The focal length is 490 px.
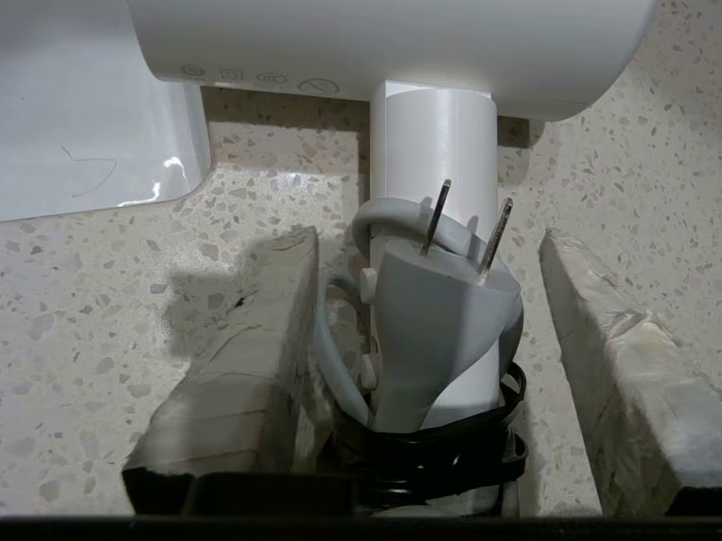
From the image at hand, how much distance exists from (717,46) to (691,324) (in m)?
0.130

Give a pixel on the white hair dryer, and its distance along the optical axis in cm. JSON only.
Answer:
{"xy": [433, 135], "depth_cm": 12.9}

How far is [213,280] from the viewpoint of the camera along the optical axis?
0.497 feet

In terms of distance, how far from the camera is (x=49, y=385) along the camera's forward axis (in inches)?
5.45

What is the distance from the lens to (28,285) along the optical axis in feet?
0.460

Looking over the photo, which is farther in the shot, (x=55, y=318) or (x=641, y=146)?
(x=641, y=146)

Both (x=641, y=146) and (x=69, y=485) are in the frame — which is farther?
(x=641, y=146)

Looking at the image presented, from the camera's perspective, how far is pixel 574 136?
18.6 cm

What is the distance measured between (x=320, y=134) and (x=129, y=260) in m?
0.072

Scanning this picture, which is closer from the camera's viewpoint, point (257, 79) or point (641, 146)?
point (257, 79)

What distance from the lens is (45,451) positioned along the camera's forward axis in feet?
0.448

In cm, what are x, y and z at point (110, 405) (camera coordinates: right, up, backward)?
(-7.1, -3.8, -14.1)

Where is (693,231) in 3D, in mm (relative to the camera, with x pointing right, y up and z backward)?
(142, 17, -194)

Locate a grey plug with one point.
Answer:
[433,315]

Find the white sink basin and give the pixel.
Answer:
(20, 113)

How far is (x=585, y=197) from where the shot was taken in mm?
184

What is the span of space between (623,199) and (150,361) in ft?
0.596

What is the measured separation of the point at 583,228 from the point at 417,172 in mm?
90

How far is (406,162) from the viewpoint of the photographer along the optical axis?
130 mm

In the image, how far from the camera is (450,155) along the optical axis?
5.04 inches
